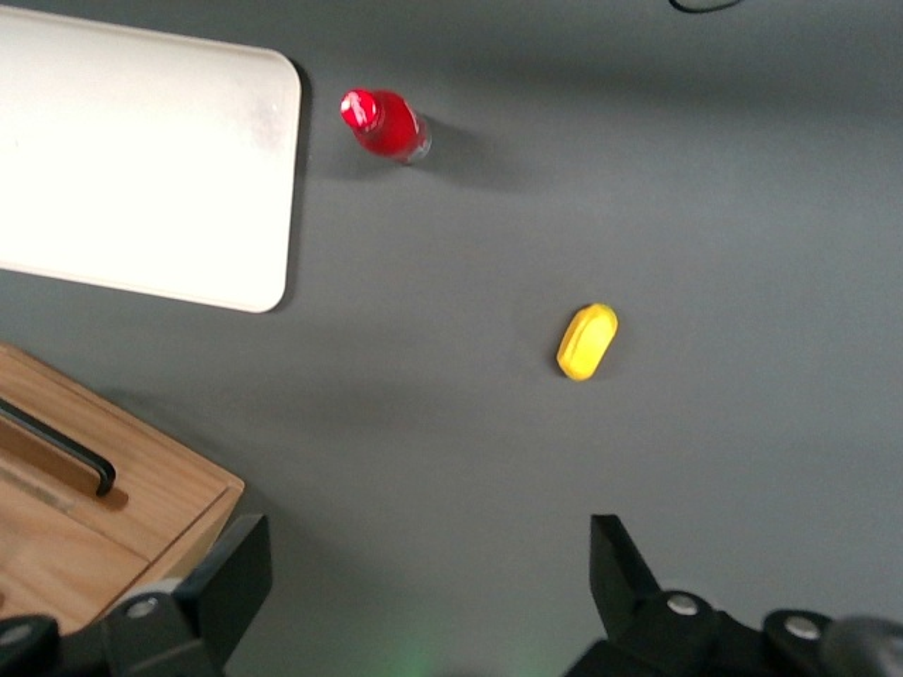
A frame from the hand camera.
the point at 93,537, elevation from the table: 17.2 cm
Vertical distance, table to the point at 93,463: 13.0 cm
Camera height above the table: 57.4 cm
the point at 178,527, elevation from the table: 11.5 cm
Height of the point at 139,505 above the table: 11.6 cm
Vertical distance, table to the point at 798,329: 0.0 cm
